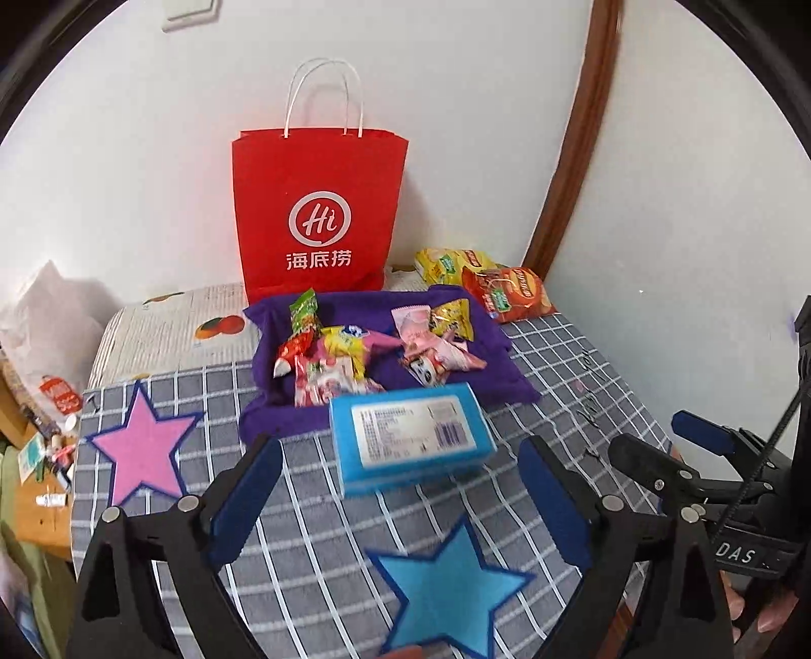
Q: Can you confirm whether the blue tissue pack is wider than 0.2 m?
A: no
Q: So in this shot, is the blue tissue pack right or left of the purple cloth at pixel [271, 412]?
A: right
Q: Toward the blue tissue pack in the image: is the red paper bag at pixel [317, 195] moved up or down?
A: down
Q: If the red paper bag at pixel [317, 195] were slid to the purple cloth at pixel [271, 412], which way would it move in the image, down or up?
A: down
